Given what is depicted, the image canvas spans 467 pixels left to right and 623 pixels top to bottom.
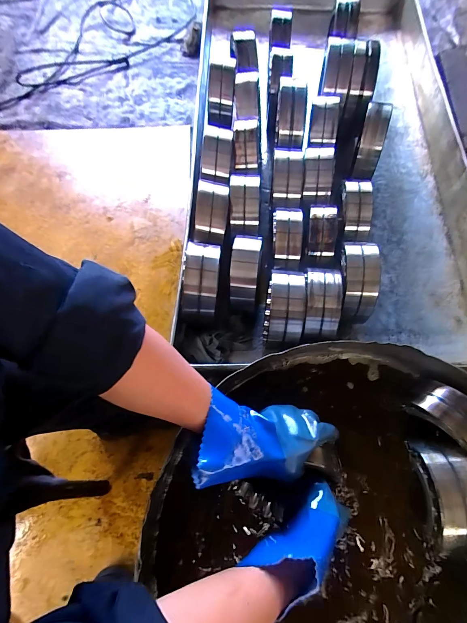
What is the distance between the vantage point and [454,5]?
4.028ft

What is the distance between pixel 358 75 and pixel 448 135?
25.8 cm

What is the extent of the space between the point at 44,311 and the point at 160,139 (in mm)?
1154

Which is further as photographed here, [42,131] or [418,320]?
[42,131]

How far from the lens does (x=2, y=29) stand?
1.54 meters

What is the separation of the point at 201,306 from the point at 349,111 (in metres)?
0.63

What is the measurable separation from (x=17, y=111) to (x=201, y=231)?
3.474ft

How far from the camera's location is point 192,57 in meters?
1.39

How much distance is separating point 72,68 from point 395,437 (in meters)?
1.67

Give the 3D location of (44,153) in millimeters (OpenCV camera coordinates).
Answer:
(-619, -484, 1170)

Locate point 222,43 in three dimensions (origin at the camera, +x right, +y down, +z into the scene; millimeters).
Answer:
(-23, -872, 1242)

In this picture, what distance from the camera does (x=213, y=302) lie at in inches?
24.48

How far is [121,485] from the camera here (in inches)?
25.66

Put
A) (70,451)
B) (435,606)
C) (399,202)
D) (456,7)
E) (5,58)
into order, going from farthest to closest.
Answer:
1. (5,58)
2. (456,7)
3. (399,202)
4. (70,451)
5. (435,606)

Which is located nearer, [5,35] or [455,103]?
[455,103]

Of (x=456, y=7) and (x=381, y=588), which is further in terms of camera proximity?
(x=456, y=7)

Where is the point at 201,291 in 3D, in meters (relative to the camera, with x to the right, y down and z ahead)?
(-0.059, -0.022, 0.622)

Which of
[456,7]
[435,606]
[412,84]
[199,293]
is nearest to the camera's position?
[435,606]

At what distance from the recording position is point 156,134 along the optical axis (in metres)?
1.22

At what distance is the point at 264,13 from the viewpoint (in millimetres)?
1185

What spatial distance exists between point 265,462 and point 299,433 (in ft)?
0.22

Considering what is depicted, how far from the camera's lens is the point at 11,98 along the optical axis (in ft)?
4.29

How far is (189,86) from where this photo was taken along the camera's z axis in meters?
1.32
